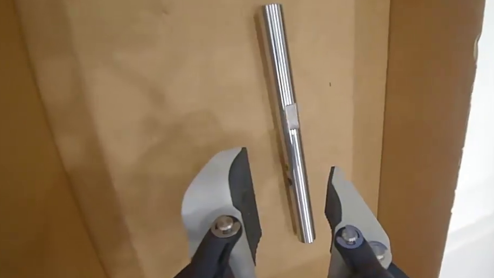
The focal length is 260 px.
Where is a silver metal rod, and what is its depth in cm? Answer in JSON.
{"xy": [272, 12], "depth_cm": 13.3}
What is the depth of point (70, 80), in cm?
11.5
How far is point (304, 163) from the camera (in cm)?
17.0
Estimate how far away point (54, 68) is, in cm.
10.9
